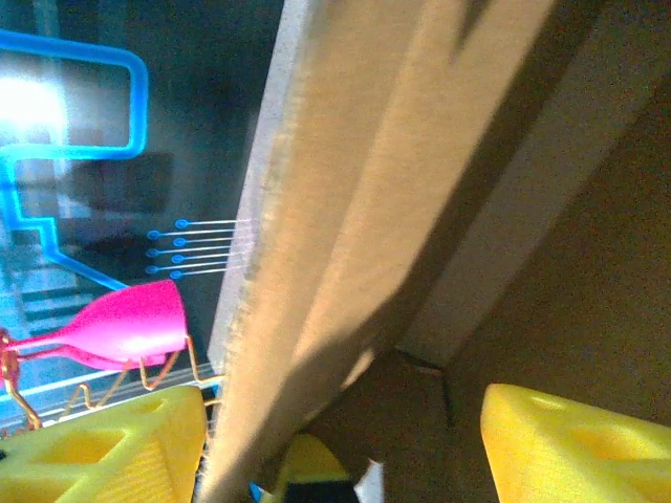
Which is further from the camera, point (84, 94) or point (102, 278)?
point (102, 278)

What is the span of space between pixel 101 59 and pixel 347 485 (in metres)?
0.459

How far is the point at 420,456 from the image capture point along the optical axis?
256 mm

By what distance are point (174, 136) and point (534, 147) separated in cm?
43.3

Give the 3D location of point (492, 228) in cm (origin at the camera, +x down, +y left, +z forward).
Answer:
(-1.7, -10.1, 26.7)

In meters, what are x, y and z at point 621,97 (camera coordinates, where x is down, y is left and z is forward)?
(-0.080, -0.145, 0.207)

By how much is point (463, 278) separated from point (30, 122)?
46.5cm

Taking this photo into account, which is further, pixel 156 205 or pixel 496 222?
pixel 156 205

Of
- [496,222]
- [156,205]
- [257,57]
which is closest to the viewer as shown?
[496,222]

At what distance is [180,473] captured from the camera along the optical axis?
8.1 cm

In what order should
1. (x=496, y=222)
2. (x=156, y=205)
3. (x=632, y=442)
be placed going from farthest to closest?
(x=156, y=205) → (x=496, y=222) → (x=632, y=442)

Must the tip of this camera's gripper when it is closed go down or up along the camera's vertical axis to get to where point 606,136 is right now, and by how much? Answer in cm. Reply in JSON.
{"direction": "up", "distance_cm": 9.7}

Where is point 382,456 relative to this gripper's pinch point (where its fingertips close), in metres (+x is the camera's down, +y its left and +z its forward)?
(0.087, -0.026, 0.154)

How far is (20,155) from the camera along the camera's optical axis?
44.8 cm

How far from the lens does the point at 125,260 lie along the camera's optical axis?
2.008 ft

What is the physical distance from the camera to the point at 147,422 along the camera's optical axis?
7.3 cm

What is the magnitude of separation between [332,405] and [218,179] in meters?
0.425

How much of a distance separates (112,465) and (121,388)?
87.9 cm

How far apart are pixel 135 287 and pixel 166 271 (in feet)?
0.745

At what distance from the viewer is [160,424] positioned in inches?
2.88

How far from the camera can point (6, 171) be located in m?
0.452

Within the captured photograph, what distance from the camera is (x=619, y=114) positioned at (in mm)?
209

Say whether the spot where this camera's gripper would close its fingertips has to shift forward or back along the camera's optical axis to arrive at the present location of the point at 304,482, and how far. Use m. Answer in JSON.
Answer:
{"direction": "forward", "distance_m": 0.118}

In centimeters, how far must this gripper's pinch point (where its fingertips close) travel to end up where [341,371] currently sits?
13.4

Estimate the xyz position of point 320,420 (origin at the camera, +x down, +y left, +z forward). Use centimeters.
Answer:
(10.1, 1.0, 25.0)

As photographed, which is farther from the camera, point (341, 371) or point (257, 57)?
point (257, 57)

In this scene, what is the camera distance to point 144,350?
1.457ft
